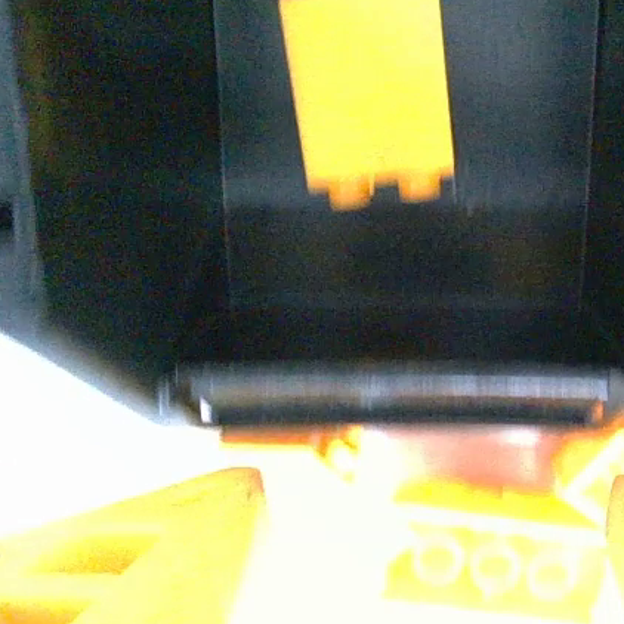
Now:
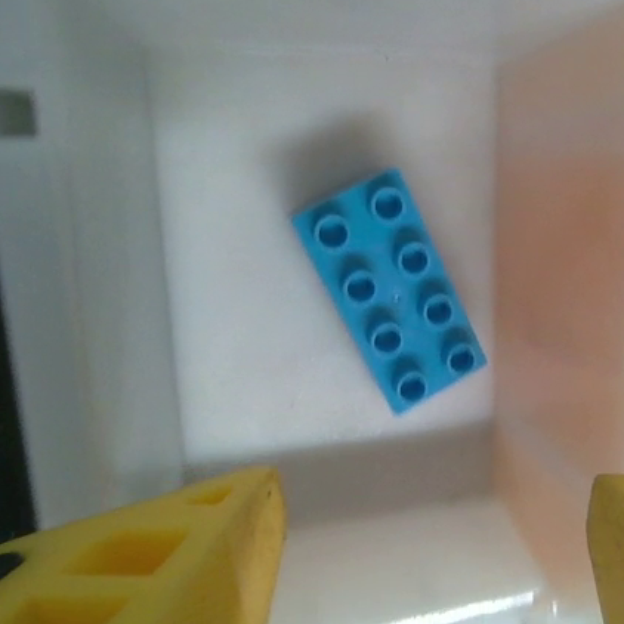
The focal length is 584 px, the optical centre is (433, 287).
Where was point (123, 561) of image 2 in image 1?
on the gripper
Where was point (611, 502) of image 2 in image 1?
on the gripper
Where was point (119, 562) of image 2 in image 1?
on the gripper
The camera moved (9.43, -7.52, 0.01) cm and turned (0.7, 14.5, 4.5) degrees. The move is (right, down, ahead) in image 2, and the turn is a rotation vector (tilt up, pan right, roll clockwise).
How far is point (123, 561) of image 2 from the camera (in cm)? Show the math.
Same point in image 1: it moves with the camera, so can't triangulate
Depth by eye: about 7.1 cm
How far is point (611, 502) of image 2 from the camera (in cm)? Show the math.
Same point in image 1: it moves with the camera, so can't triangulate
Depth by eye: about 8.3 cm
